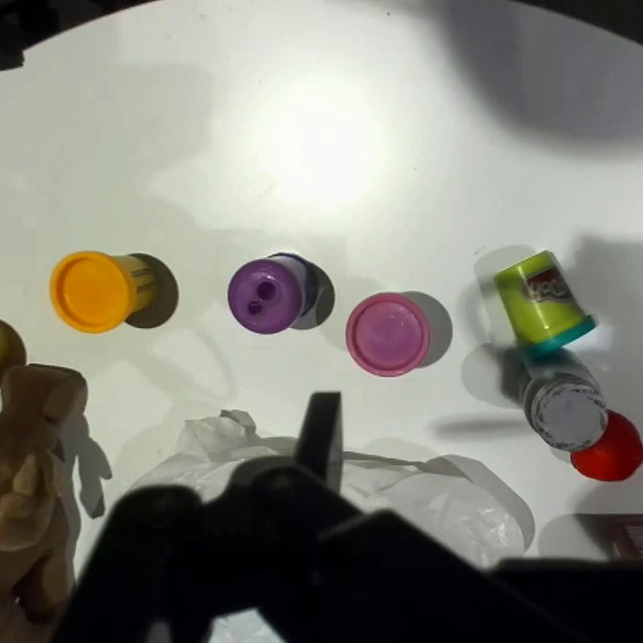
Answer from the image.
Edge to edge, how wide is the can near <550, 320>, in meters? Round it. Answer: 0.04
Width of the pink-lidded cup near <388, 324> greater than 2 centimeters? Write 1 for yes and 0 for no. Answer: 1
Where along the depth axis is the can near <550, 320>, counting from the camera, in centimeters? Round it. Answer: 38
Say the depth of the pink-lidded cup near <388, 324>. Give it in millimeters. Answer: 387
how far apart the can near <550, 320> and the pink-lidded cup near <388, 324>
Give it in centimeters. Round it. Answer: 9
